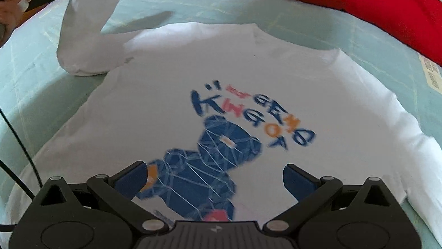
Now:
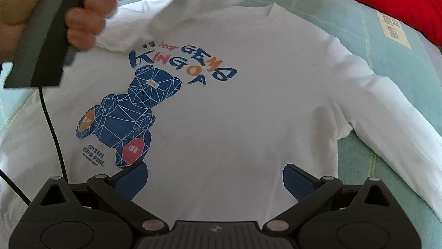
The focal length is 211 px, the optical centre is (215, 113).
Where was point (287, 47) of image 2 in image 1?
[355, 105]
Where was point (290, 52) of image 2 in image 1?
[359, 111]
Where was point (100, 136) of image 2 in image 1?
[169, 202]
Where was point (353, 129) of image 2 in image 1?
[407, 197]
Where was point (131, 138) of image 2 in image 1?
[209, 209]
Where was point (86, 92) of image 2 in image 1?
[141, 139]
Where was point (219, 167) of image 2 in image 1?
hidden
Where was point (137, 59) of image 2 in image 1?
[202, 104]
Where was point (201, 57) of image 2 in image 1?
[277, 113]
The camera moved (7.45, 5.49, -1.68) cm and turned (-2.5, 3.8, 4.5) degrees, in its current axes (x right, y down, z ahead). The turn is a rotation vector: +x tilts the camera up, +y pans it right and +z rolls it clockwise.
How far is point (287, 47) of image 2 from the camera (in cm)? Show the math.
Same point in image 1: (355, 105)
Lens distortion: too large to triangulate
Estimated depth: about 27.0 cm
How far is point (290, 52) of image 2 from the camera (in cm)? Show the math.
Same point in image 1: (359, 111)
Lens distortion: too large to triangulate
Estimated depth: about 26.4 cm
